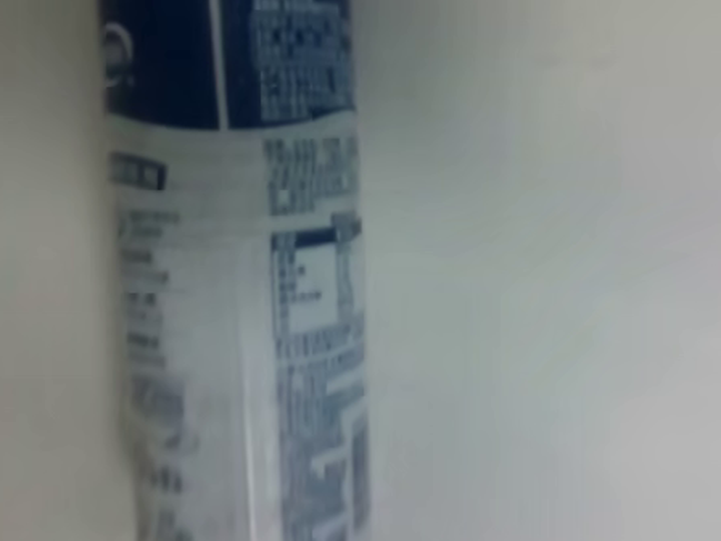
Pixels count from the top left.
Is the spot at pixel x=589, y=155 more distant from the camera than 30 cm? no
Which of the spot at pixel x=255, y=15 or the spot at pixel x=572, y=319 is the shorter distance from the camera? Of the spot at pixel x=255, y=15 and the spot at pixel x=572, y=319, the one in front from the camera's view is the spot at pixel x=255, y=15.
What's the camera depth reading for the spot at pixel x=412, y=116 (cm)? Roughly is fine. The spot at pixel x=412, y=116 appears at a camera distance of 21 cm.
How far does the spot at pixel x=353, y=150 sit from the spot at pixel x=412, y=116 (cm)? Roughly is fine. Going straight from the spot at pixel x=412, y=116 to the spot at pixel x=353, y=150 covers 3 cm.
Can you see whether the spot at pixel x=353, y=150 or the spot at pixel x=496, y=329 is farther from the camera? Looking at the spot at pixel x=353, y=150 and the spot at pixel x=496, y=329, the one further back is the spot at pixel x=496, y=329.
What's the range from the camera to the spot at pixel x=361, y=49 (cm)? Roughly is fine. The depth of the spot at pixel x=361, y=49 is 21 cm.
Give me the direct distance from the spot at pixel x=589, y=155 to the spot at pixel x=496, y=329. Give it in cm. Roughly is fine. The distance of the spot at pixel x=589, y=155 from the spot at pixel x=496, y=329 is about 4 cm.
